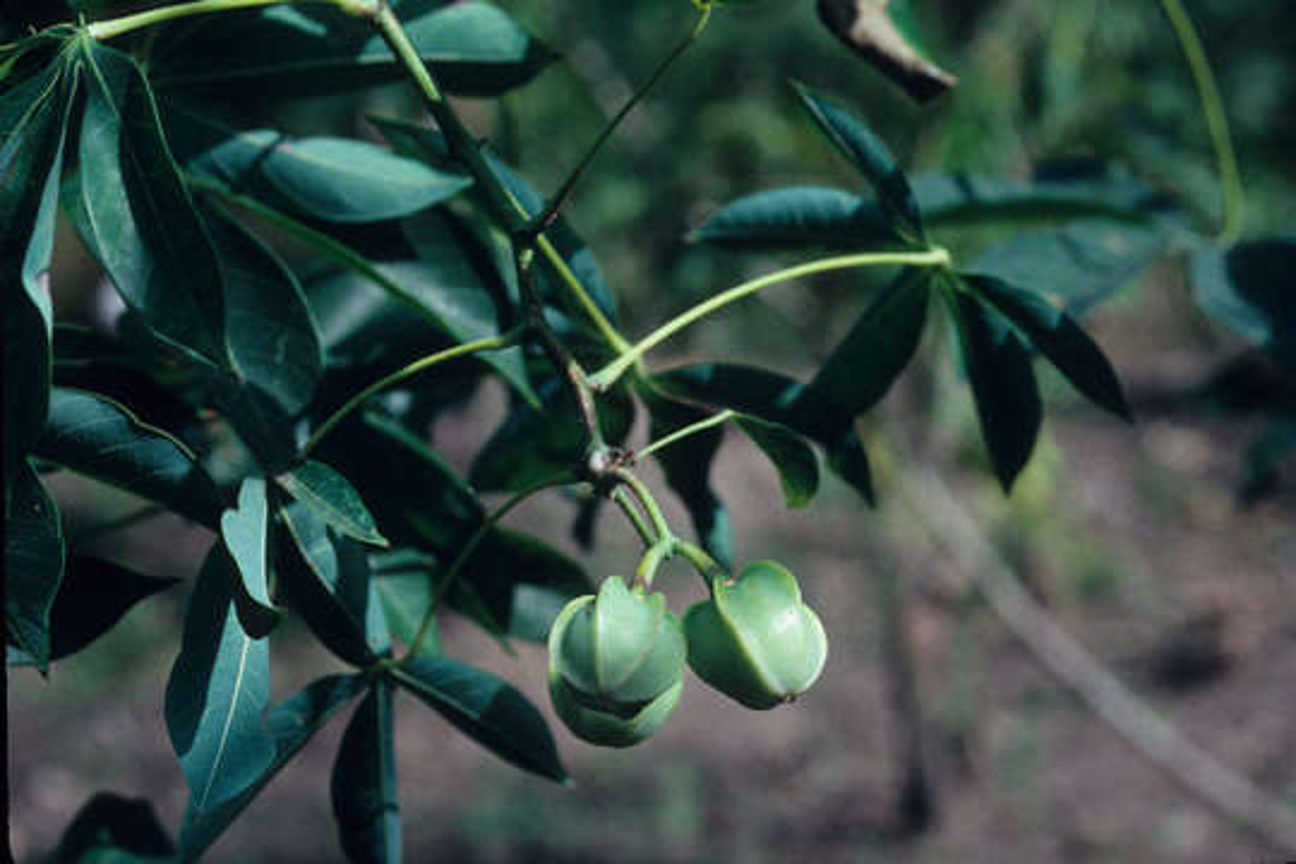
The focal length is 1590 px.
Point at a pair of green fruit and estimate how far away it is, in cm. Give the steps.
Pixel: (656, 649)
Opposite edges: (550, 678), (822, 625)
Span in the image = √((822 - 550)² + (678 - 625)²) = 277 px
Actual span ≈ 4.7 cm
Distance = focal length · actual span / span in the image = 1590 · 4.7 / 277 = 27.0 cm
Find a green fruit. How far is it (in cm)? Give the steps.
Pixel: (615, 666)
Opposite edges: (608, 745), (620, 577)
Span in the image = √((620 - 608)² + (745 - 577)²) = 168 px
Actual span ≈ 2.8 cm
Distance = focal length · actual span / span in the image = 1590 · 2.8 / 168 = 26.5 cm
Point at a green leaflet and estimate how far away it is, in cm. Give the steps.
Pixel: (147, 212)
Opposite edges: (87, 39), (214, 366)
Span in the image = √((214 - 87)² + (366 - 39)²) = 351 px
Actual span ≈ 6.3 cm
Distance = focal length · actual span / span in the image = 1590 · 6.3 / 351 = 28.5 cm
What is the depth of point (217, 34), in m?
0.353
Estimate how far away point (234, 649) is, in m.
0.294
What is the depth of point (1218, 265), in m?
0.427
